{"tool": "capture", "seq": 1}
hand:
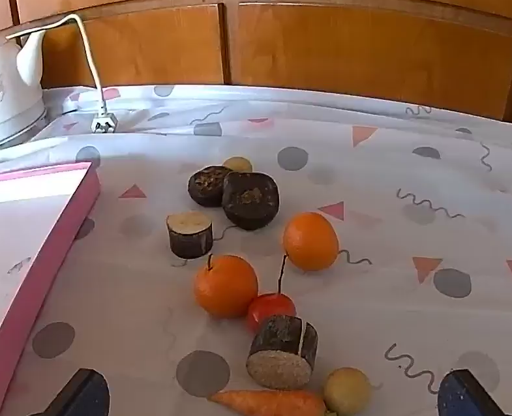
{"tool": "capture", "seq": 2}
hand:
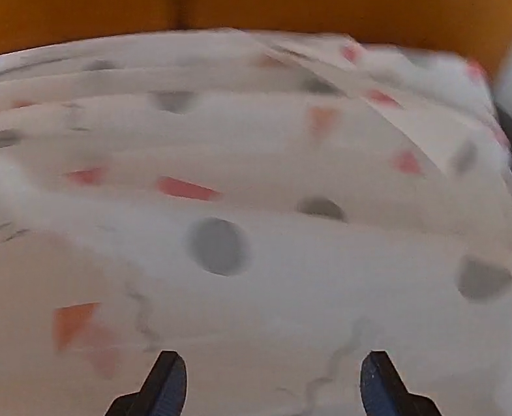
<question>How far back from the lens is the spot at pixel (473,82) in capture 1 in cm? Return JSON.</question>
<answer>{"answer_cm": 45.1}</answer>
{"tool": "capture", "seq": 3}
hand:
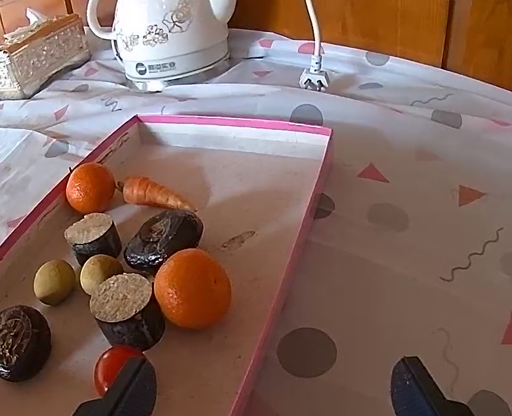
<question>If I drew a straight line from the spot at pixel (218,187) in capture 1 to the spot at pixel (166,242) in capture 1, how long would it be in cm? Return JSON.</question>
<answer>{"answer_cm": 6.7}</answer>
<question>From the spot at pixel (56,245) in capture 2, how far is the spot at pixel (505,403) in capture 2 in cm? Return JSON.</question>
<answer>{"answer_cm": 28.4}</answer>
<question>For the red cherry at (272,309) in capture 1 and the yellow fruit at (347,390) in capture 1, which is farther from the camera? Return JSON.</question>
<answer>{"answer": "red cherry"}</answer>
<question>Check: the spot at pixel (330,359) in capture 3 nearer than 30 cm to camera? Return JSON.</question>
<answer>{"answer": true}</answer>
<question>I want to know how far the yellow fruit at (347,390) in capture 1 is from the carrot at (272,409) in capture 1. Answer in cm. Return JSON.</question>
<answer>{"answer_cm": 3.9}</answer>
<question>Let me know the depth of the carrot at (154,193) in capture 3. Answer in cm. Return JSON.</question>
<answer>{"answer_cm": 28.6}</answer>
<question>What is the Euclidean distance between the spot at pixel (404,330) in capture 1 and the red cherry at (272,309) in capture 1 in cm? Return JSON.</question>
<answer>{"answer_cm": 8.8}</answer>
